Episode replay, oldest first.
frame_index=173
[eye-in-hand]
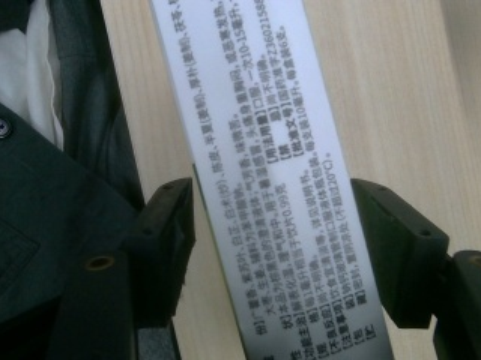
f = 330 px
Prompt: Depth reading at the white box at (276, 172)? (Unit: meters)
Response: 0.060 metres.

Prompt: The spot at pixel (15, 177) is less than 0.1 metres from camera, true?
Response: Nope.

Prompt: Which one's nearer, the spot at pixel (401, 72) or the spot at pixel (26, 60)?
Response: The spot at pixel (401, 72).

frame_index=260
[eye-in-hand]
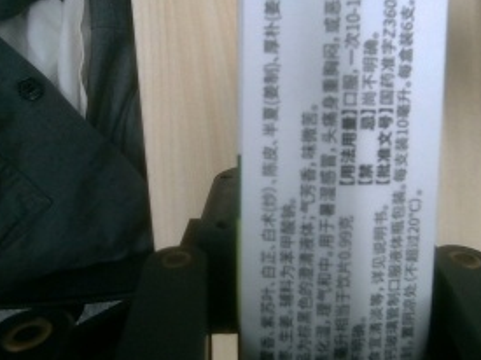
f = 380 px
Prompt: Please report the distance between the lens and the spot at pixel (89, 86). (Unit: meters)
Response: 0.288 metres.

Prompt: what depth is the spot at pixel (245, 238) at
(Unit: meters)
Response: 0.064 metres.

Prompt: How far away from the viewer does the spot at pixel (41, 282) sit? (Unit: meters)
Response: 0.332 metres.

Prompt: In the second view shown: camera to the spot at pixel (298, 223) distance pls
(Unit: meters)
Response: 0.063 metres.

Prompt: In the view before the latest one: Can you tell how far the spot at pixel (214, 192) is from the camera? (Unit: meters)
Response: 0.060 metres.

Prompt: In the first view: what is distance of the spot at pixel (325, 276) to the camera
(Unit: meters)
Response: 0.061 metres.

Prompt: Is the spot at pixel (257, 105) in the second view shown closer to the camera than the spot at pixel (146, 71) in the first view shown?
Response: Yep.

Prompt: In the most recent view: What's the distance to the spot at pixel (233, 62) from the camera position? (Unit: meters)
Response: 0.197 metres.

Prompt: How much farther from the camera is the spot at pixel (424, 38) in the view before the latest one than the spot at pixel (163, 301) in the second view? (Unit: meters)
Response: 0.089 metres.

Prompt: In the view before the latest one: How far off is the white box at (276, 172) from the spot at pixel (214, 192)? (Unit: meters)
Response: 0.012 metres.

